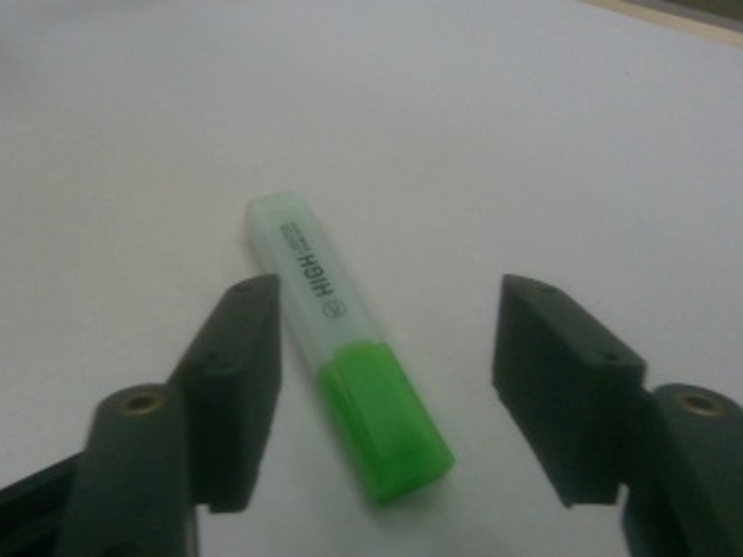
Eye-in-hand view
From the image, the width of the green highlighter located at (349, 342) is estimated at 2.5 cm.
